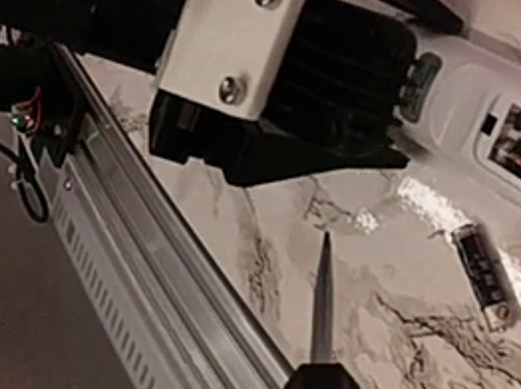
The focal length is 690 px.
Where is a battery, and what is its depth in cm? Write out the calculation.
Position in the image: (472, 247)
Edge pixels: (464, 225), (506, 326)
Size in pixels = √((506 − 464)² + (326 − 225)²) = 109 px
Actual size ≈ 4.2 cm
Depth = focal length × actual size ÷ size in pixels = 690 × 4.2 ÷ 109 = 26.6 cm
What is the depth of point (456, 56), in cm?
25.4
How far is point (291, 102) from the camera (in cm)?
17.0
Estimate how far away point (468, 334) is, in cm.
25.5
